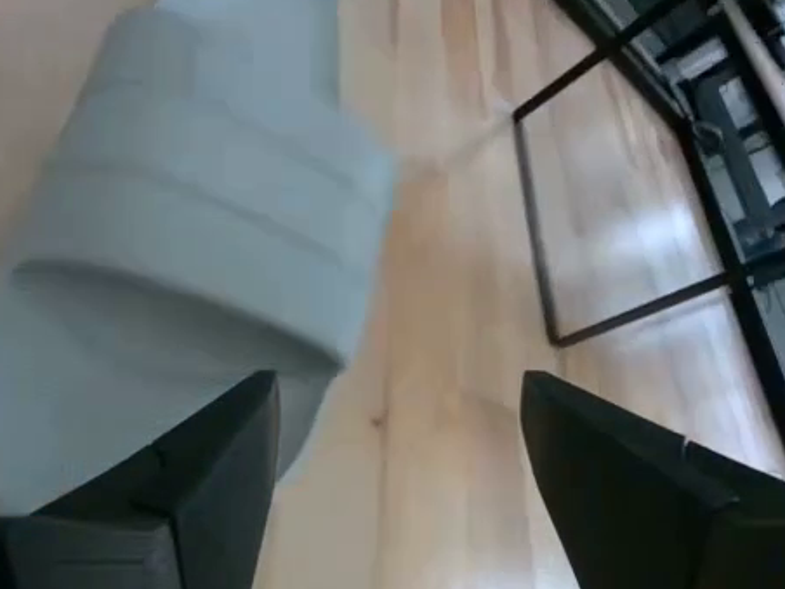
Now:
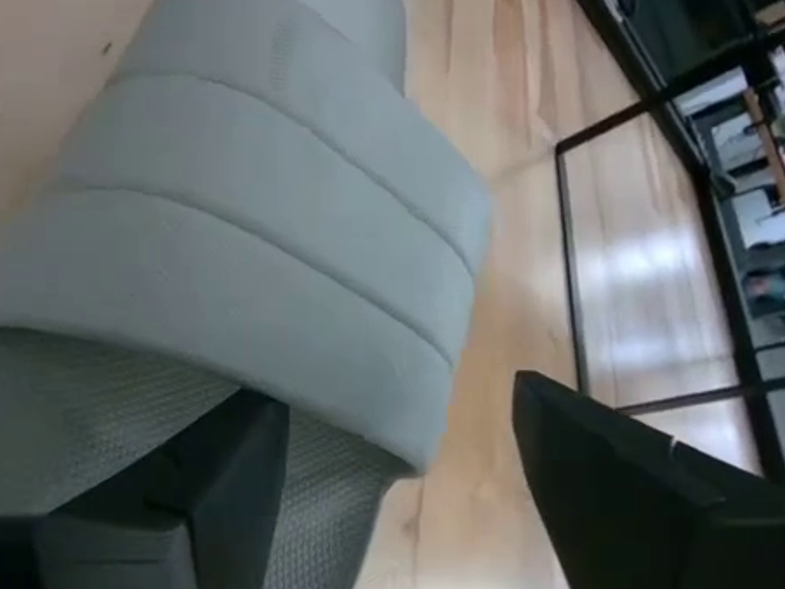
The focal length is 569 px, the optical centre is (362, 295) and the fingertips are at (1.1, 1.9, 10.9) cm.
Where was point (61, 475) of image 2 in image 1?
[78, 376]
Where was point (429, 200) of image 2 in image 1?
[333, 158]
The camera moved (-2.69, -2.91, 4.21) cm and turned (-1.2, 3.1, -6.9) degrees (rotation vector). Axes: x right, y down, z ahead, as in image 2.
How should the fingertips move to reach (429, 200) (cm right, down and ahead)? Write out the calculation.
Match in image 1: (333, 158)
Lens distortion: small
With the camera's turn undone = (333, 158) rotated by (1.2, -3.1, 6.9) degrees = (319, 140)
Shift in x = 319 − 429 = -110 px
Pixels from centre = 319 − 362 = -43 px
Depth = (focal length × move right − pixels from centre × move ahead) ÷ shift = (569 × (-2.69) − (-43) × 4.21) ÷ (-110) = (-1530.61 − (-181.03)) ÷ (-110) = -1349.58 ÷ (-110) = 12.3 cm
Right of the camera = (x − centre x) × depth ÷ focal length = (429 − 362) × 12.3 ÷ 569 = 1.4 cm
Down from the camera = (y − centre y) × depth ÷ focal length = (200 − 295) × 12.3 ÷ 569 = -2.1 cm
Offset = (right, down, depth) − fingertips = (1.4, -2.1, 12.3) − (1.1, 1.9, 10.9) = (0.3, -4.0, 1.4) cm
Between the fingers? no
